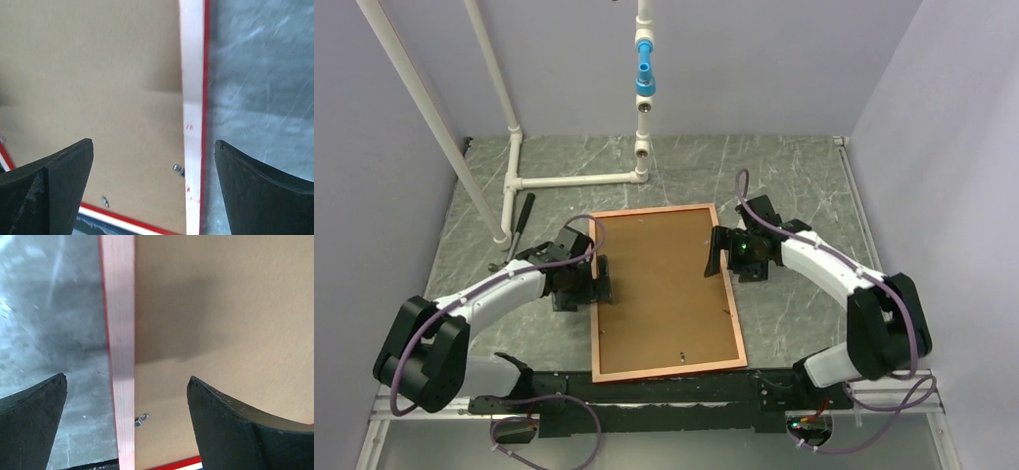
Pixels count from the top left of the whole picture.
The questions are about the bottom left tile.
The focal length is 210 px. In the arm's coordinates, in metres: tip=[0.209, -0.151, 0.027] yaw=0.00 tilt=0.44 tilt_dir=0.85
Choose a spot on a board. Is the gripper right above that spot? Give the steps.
Board: pixel (232, 308)
Going straight down, the gripper lands at: (125, 375)
Offset right in the image ≈ 0.081 m
Offset up in the image ≈ 0.042 m
Image right, in the arm's axes = (cos(yaw), sin(yaw)) = (cos(0.00), sin(0.00)) = (1.000, 0.000)
Image up, in the arm's axes = (-sin(yaw), cos(yaw)) = (0.000, 1.000)
Move = offset right * image right + offset up * image up = 0.081 * (1.000, 0.000) + 0.042 * (0.000, 1.000) = (0.081, 0.042) m
Target = tip + move = (0.209, -0.151) + (0.081, 0.042) = (0.290, -0.109) m
Length of the move = sqrt(0.081^2 + 0.042^2) = 0.091 m
Lined up (within 0.02 m)? 0.091 >= 0.02, so no
